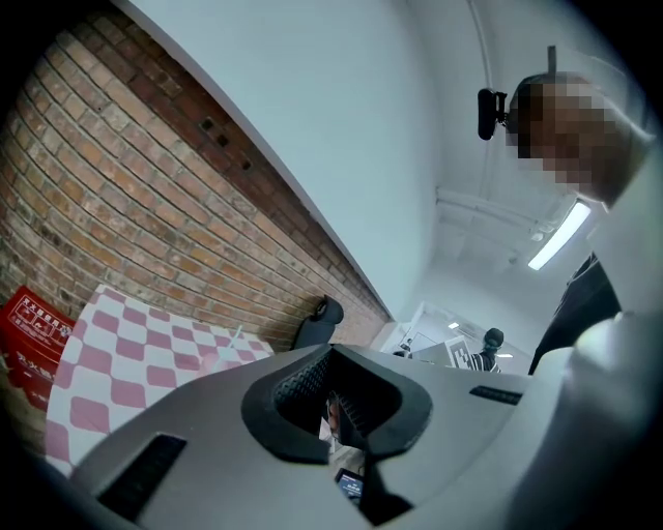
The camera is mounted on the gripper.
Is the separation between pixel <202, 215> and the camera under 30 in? yes
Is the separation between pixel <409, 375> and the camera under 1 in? no
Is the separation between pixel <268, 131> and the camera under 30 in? yes
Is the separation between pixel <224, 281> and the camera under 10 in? no
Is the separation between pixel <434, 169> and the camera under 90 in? yes
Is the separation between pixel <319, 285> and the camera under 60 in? yes
